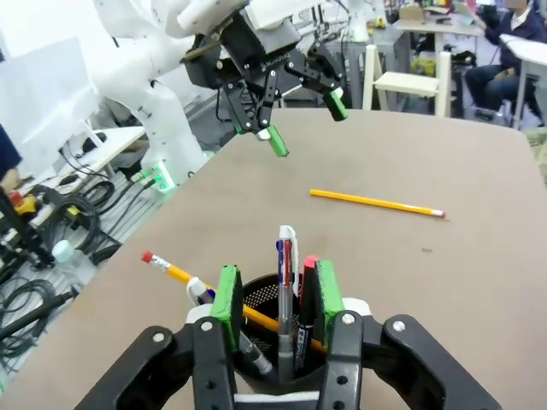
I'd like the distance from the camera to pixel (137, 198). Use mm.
772 millimetres
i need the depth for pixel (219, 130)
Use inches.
109.2 inches
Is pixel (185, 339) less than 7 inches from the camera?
yes
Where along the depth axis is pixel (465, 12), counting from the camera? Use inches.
60.6 inches
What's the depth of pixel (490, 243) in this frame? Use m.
0.298 metres
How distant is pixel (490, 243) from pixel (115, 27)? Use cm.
75.7 centimetres
